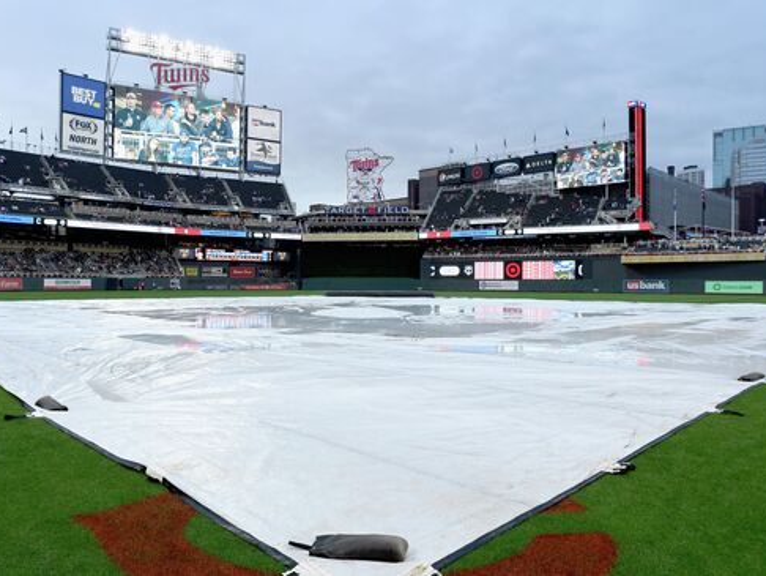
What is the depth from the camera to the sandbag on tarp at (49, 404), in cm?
687.9
